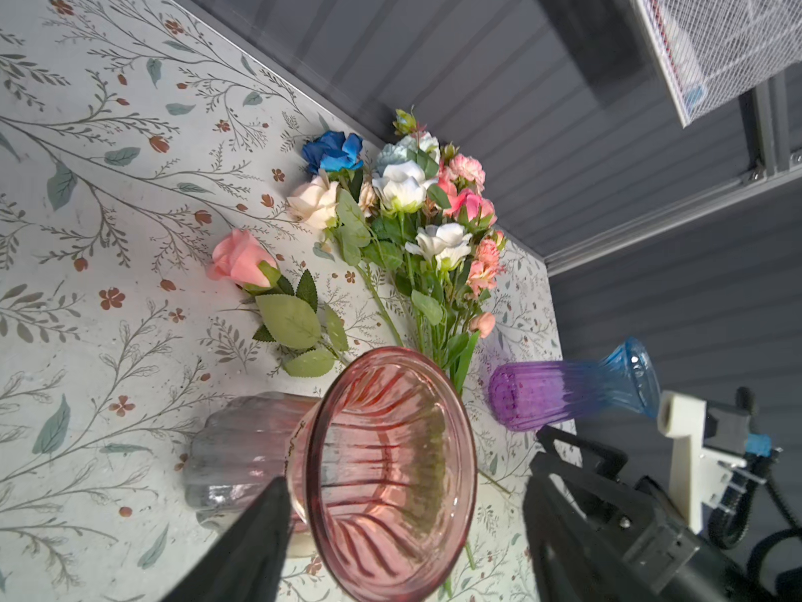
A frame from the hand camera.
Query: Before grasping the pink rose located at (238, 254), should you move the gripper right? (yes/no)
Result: no
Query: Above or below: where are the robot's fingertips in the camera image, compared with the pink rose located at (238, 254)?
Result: below
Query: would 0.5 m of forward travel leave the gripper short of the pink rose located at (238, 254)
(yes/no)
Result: no
